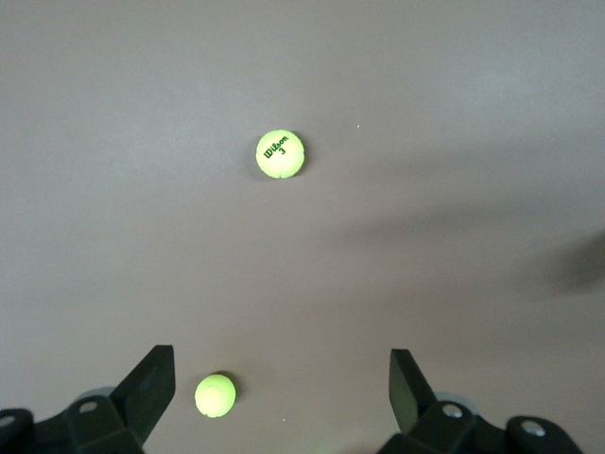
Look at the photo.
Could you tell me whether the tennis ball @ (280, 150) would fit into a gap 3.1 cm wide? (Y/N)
N
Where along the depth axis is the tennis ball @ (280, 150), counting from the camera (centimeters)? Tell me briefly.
The range from the camera to the tennis ball @ (280, 150) is 50.1 cm.
